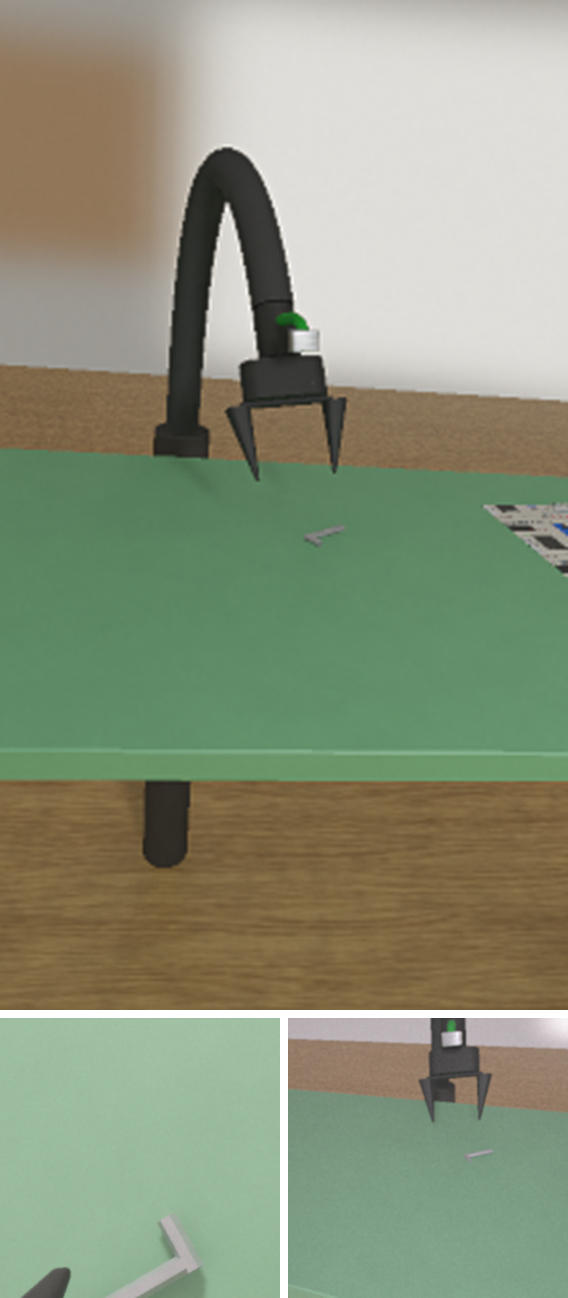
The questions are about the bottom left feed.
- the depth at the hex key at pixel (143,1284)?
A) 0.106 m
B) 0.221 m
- B)
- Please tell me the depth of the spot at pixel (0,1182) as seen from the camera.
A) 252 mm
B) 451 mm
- A)
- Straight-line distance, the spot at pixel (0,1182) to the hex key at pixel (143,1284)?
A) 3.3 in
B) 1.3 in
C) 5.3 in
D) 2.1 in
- A)
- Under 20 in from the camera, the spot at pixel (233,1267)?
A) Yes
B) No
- A)
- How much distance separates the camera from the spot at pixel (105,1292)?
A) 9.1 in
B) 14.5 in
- A)
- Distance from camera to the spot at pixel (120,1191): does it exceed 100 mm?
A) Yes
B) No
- A)
